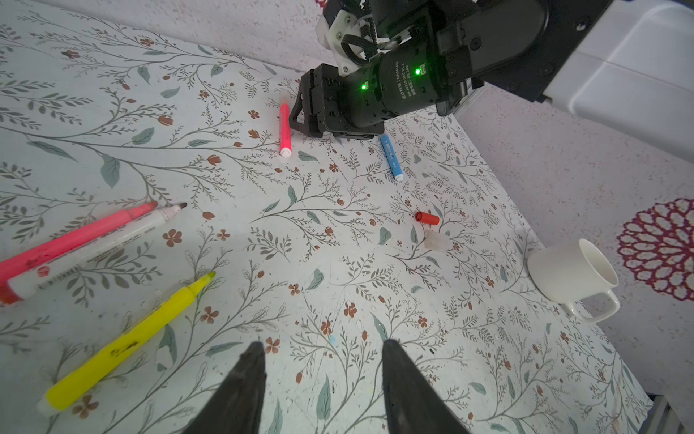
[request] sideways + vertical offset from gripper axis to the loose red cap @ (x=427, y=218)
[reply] 16.8 centimeters right, then 9.6 centimeters down
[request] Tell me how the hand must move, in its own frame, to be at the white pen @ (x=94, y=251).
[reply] 18.6 centimeters left, then 2.6 centimeters down, then 10.4 centimeters forward
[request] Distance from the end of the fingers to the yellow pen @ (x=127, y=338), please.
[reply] 17.1 centimeters
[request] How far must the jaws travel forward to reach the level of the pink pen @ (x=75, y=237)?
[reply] 10.8 centimeters
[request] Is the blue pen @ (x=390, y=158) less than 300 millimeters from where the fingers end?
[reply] no
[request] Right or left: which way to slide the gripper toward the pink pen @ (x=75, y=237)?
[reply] left
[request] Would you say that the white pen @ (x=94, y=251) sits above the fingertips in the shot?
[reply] yes
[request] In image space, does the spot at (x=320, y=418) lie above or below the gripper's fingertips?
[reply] below
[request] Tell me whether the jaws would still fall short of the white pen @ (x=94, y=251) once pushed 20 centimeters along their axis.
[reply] no
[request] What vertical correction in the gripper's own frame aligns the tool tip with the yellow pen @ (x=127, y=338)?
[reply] 6.8 centimeters down
